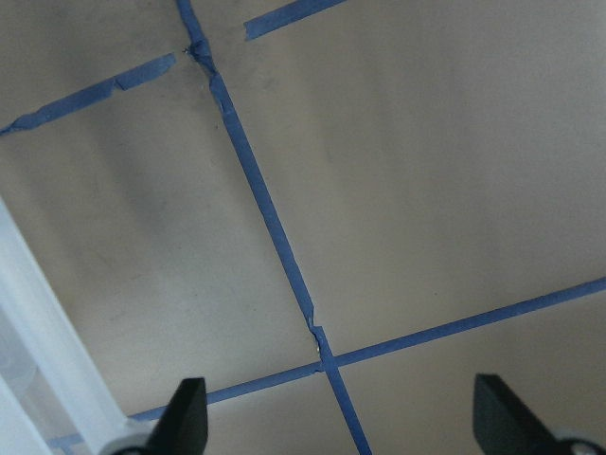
the depth at the point at (299, 369)? No need to be exact.
Answer:
Approx. 34 cm.
camera to the point at (418, 73) distance pls
No need to be exact.
Answer:
Approx. 27 cm.
Give the depth of the point at (366, 184) relative to the camera. No need to be exact.
Answer:
Approx. 29 cm.
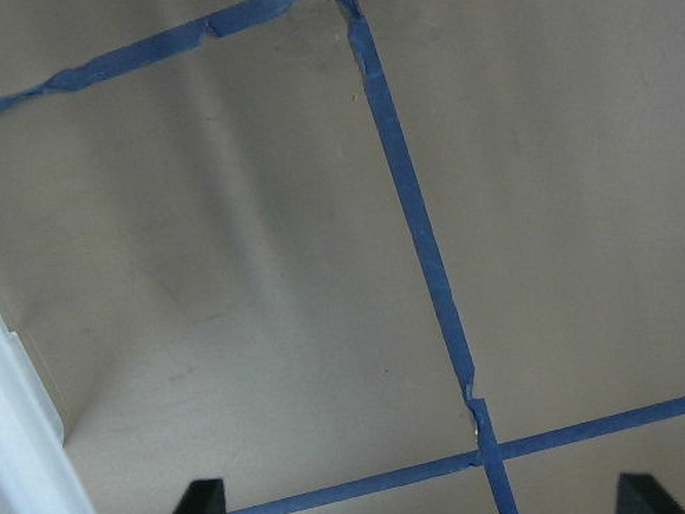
the depth at the point at (158, 457)? No need to be exact.
Answer:
Approx. 35 cm.
camera to the point at (408, 172) distance pls
No need to be exact.
Answer:
Approx. 29 cm.
Give the depth of the point at (314, 230) relative to the camera. No need to be exact.
Answer:
Approx. 30 cm.
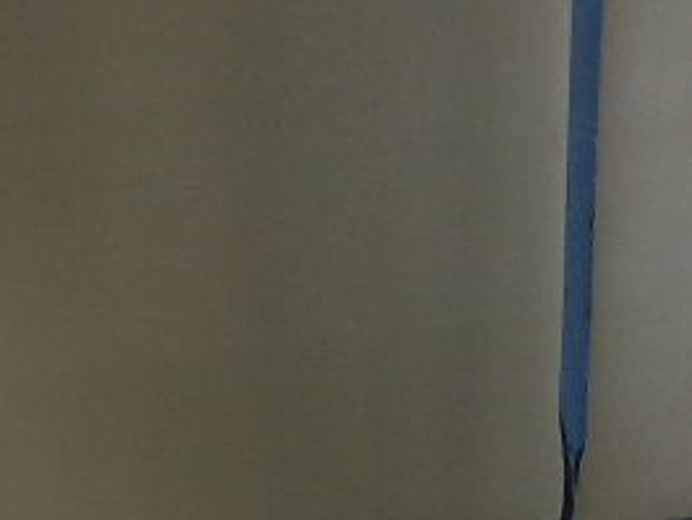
the depth at the point at (236, 380)? No need to be exact.
Answer:
Approx. 38 cm.
camera to the point at (69, 16) distance pls
No need to be exact.
Answer:
Approx. 34 cm.
Give the depth of the point at (45, 22) relative to the camera. No need to be exact.
Answer:
Approx. 34 cm.
